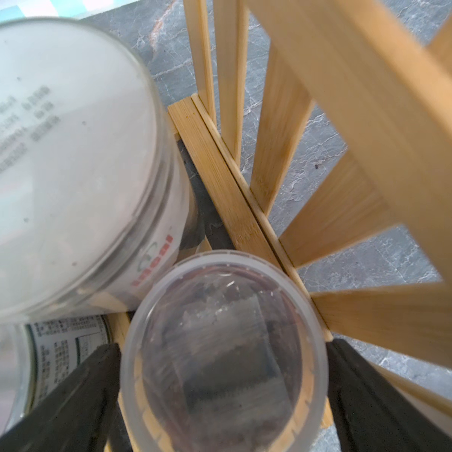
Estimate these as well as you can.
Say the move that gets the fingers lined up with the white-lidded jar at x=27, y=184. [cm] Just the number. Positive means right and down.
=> [-5.3, -6.5]
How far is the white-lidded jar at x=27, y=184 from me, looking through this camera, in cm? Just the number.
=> 6.8
